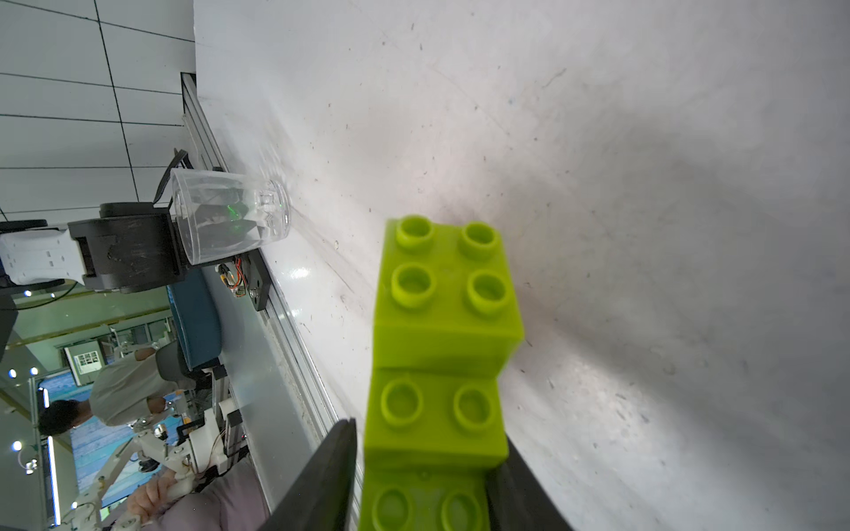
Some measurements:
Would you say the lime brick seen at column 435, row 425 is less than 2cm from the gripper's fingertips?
Nope.
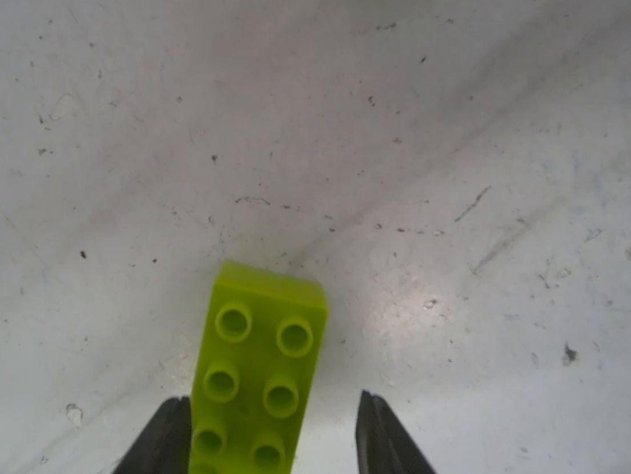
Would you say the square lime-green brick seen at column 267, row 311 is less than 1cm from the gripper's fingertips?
Nope.
